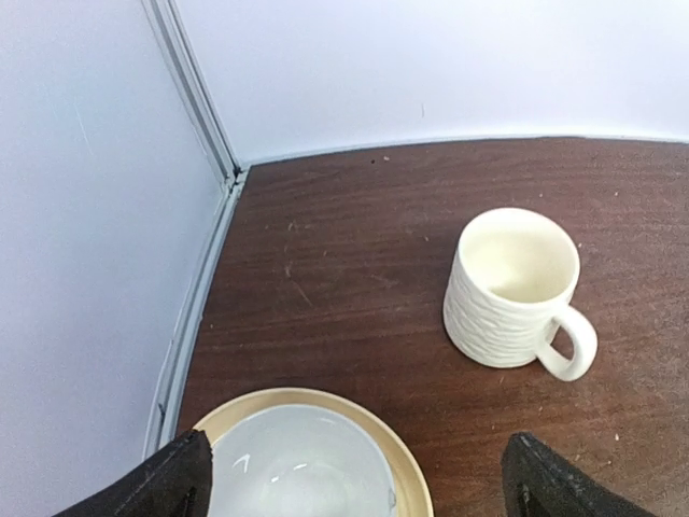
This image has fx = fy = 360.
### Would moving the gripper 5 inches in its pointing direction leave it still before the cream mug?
yes

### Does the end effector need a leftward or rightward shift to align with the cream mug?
right

